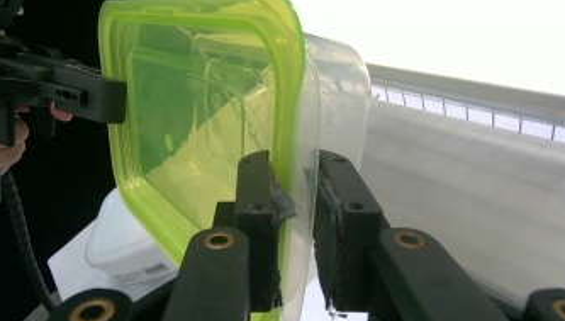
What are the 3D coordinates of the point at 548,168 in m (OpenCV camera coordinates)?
(0.231, 0.007, 0.333)

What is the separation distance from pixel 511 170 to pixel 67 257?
570 mm

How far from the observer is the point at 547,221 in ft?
0.999

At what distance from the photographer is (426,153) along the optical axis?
0.394 m

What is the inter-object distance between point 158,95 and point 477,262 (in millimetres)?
274

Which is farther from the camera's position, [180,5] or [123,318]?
[180,5]

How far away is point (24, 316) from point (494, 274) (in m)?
1.484

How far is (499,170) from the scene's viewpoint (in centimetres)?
35.0

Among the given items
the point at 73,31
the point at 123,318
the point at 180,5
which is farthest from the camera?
the point at 73,31

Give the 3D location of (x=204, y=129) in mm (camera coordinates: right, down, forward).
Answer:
(-37, -14, 171)

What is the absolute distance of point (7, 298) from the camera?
1162 mm

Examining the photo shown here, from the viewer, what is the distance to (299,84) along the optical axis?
0.080 meters

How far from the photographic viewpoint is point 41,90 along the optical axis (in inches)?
7.29

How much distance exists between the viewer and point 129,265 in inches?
15.83

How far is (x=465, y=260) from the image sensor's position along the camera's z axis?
30.8 centimetres

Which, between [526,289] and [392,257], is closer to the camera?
[392,257]

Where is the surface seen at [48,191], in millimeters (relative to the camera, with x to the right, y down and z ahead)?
(-729, 95, 1101)

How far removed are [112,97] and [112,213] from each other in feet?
0.981

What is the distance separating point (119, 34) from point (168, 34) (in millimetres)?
33

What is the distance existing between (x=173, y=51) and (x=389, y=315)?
0.143 meters

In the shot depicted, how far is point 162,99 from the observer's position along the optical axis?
181mm

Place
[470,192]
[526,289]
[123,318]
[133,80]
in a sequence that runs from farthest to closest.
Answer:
1. [470,192]
2. [526,289]
3. [133,80]
4. [123,318]
